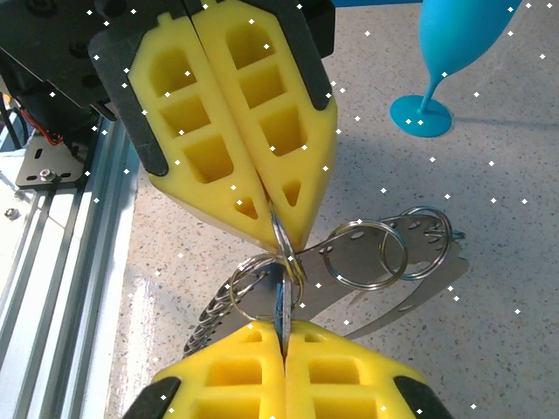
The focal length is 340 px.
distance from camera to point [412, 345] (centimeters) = 27.3
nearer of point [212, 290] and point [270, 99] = point [270, 99]
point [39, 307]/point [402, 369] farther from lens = point [39, 307]
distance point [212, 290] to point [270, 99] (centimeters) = 23.9
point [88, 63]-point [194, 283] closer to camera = point [88, 63]
